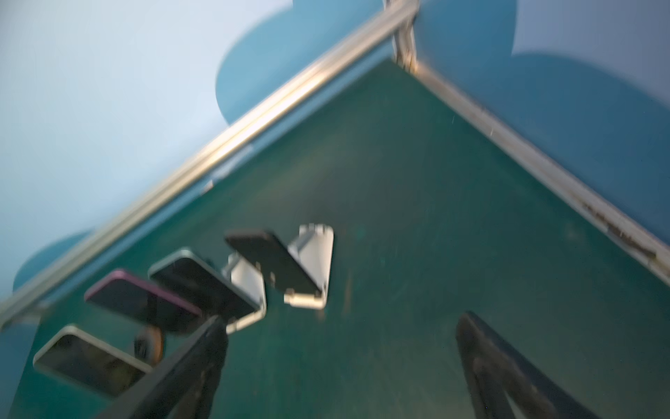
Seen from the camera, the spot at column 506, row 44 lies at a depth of 29 cm.
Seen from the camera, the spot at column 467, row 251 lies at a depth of 30 cm.
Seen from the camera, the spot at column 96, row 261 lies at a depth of 60 cm.
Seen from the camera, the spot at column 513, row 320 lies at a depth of 25 cm.
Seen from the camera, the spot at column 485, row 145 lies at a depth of 34 cm.
